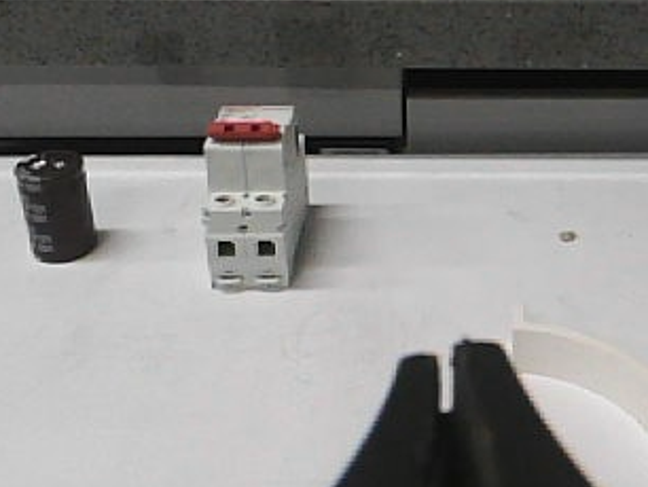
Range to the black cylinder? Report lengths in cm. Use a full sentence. In camera coordinates, the black cylinder has a depth of 49.8cm.
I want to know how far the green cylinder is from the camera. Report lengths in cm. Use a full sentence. I can't tell, because I don't see any green cylinder.
